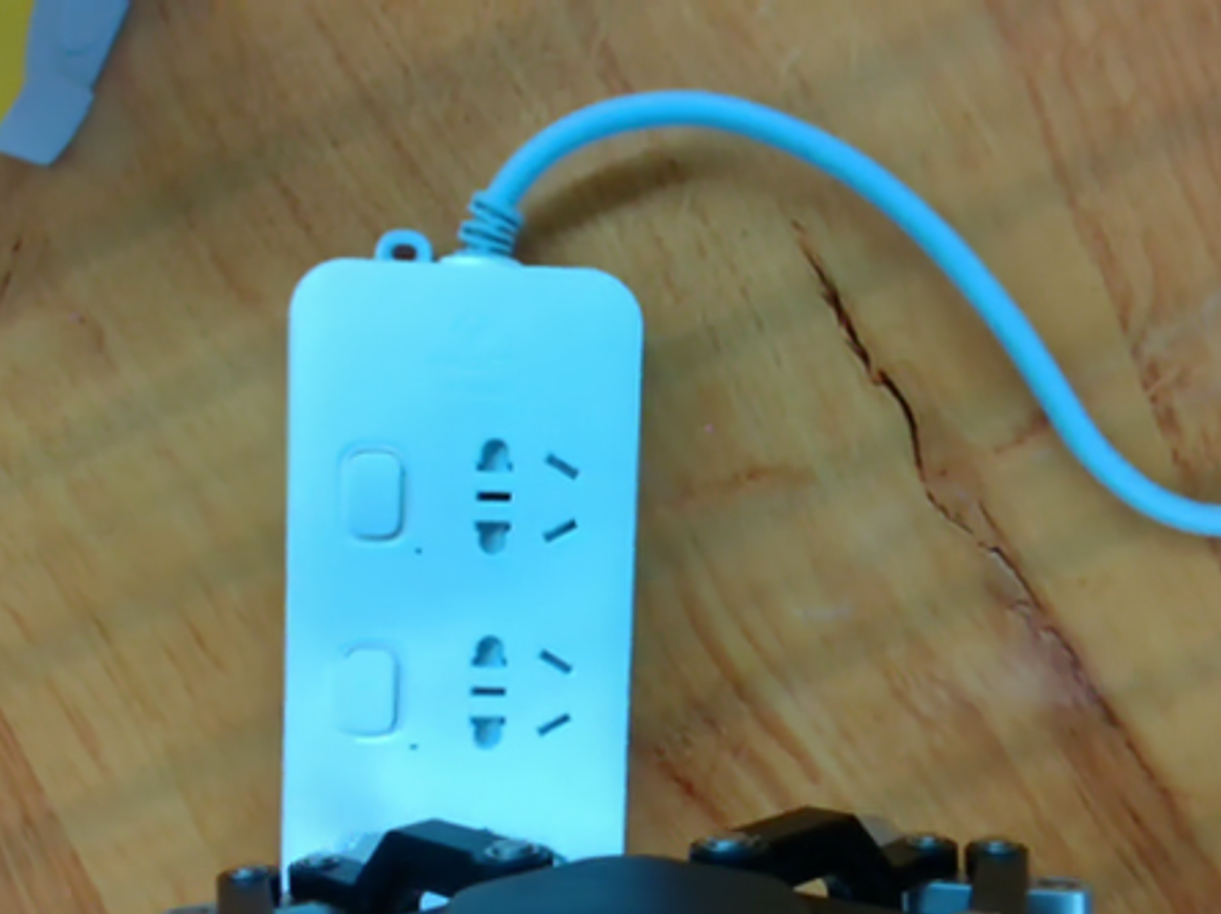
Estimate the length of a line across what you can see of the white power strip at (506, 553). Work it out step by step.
Real span: about 7.4 cm
Edge pixels: (287, 550), (635, 556)
Span in pixels = sqrt((635 - 287)^2 + (556 - 550)^2) = 348 px
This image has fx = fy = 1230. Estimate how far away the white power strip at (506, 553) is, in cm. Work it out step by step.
Depth = focal length * real span / span in pixels = 1230 * 7.4 / 348 = 26.2 cm
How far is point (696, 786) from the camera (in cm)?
30.0
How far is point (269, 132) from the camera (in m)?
0.28
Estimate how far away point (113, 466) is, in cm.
28.7
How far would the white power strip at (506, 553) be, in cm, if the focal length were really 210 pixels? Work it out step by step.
Depth = focal length * real span / span in pixels = 210 * 7.4 / 348 = 4.5 cm
